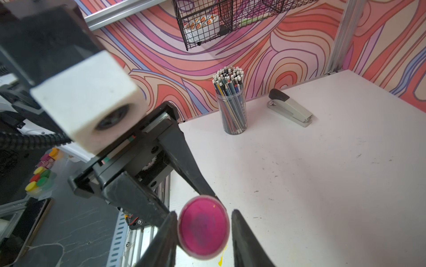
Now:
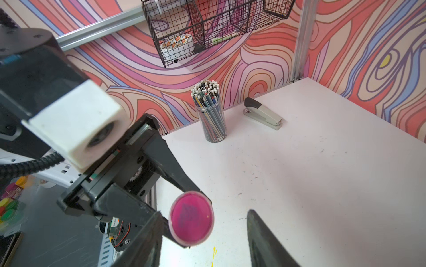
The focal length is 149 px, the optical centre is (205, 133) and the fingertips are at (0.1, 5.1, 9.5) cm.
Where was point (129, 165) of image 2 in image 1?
[142, 154]
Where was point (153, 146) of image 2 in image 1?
[169, 138]
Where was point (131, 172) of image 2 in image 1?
[145, 161]
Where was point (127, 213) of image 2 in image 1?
[134, 206]
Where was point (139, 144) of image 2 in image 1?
[155, 133]
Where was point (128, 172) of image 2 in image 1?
[141, 161]
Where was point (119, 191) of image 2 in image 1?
[128, 181]
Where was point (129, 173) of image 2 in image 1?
[142, 162]
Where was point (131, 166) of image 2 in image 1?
[145, 155]
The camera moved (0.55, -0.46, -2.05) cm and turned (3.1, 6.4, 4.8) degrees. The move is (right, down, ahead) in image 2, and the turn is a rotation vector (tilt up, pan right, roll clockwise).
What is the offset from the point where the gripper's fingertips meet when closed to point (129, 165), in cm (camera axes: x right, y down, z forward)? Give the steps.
Match in image 1: (142, 154)
Lens distortion: small
With the camera's turn undone = (142, 154) rotated by (-3.1, -6.4, -4.8) degrees = (123, 170)
Disparity in x = 123 - 129 = -6 px, too small to triangulate
Depth ≈ 13.6 cm
Right of the camera ≈ -7.0 cm
Down from the camera ≈ 2.7 cm
From the fingertips = (right, down, depth) - fingertips = (-7.0, 2.7, 13.6) - (0.1, 5.1, 9.5) = (-7.1, -2.4, 4.1) cm
Between the fingers? no
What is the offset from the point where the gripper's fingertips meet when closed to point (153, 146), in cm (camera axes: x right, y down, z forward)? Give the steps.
Match in image 1: (169, 138)
Lens distortion: small
With the camera's turn undone = (169, 138) rotated by (-3.1, -6.4, -4.8) degrees = (152, 150)
Disparity in y = 150 - 146 = 4 px, too small to triangulate
Depth ≈ 14.7 cm
Right of the camera = (x - centre x) * depth / focal length = (153 - 205) * 14.7 / 149 = -5.1 cm
Down from the camera = (y - centre y) * depth / focal length = (146 - 133) * 14.7 / 149 = 1.3 cm
From the fingertips = (right, down, depth) - fingertips = (-5.1, 1.3, 14.7) - (0.1, 5.1, 9.5) = (-5.2, -3.8, 5.2) cm
Between the fingers? no
